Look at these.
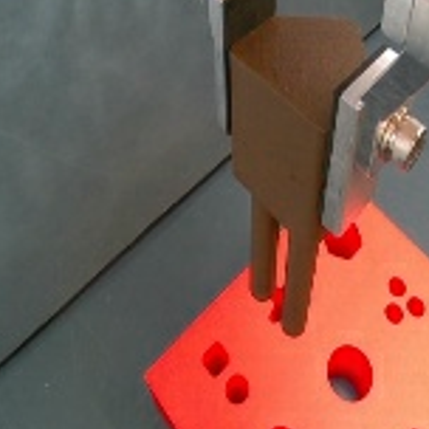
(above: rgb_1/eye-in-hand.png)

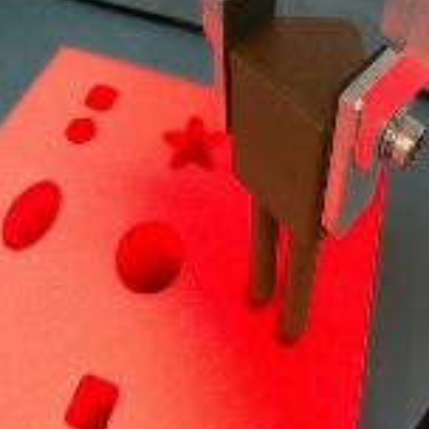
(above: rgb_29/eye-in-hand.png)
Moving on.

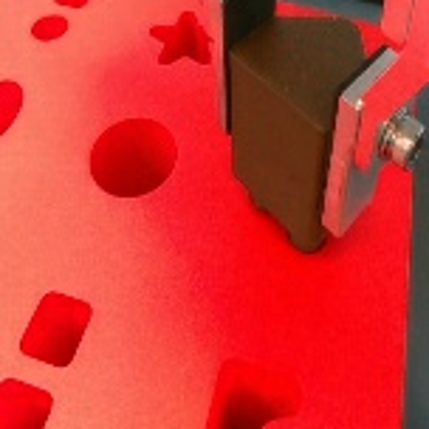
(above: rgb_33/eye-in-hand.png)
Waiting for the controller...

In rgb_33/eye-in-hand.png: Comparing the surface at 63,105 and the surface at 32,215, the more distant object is the surface at 63,105.
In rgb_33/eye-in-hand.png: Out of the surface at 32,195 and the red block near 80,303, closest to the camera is the red block near 80,303.
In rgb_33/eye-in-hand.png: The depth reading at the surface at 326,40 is 136 millimeters.
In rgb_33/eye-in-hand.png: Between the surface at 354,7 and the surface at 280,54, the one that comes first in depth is the surface at 280,54.
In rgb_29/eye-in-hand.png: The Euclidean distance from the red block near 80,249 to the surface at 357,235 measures 147 millimeters.
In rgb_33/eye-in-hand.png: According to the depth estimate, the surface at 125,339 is 145 millimeters from the camera.
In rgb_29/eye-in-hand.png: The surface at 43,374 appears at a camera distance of 202 millimeters.
